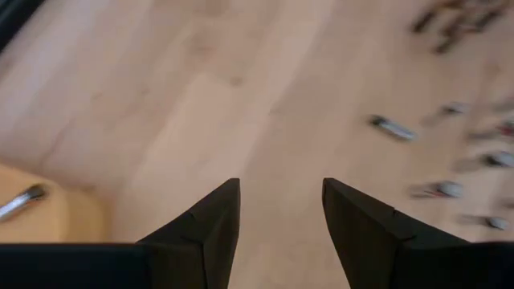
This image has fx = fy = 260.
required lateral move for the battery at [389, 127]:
right
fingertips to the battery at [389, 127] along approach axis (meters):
0.16
